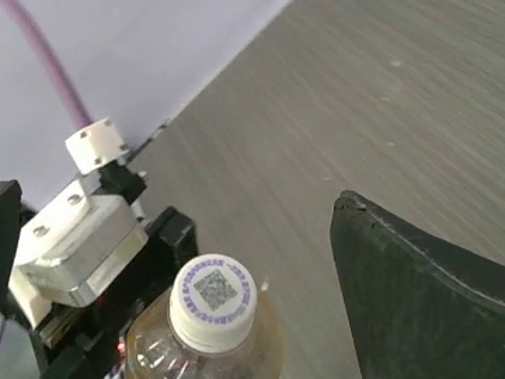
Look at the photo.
In image coordinates, the gripper lies on the following side of the bottle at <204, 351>: left.
Going from the white cap at <213, 291> to the bottle at <204, 351> in camera left/right, up/down and forward/back terms: 3 millimeters to the left, 23 millimeters down and 5 millimeters forward.
